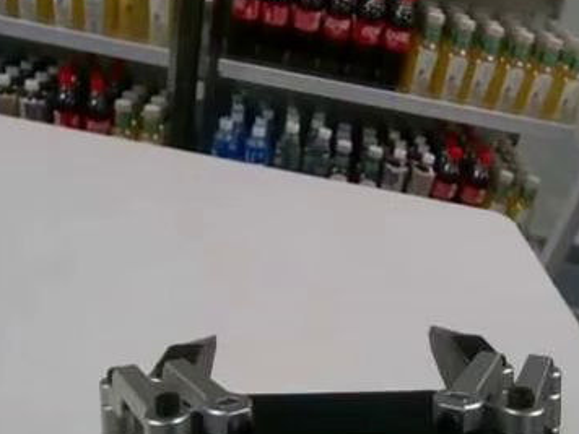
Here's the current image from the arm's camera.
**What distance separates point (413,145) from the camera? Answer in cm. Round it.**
146 centimeters.

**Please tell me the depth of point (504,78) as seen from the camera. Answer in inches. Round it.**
50 inches.

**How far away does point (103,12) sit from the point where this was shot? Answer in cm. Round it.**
124 centimeters.

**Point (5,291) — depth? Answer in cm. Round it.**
37 centimeters.

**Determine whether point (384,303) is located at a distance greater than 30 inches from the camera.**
No.

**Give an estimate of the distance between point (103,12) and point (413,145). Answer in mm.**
832 millimeters.

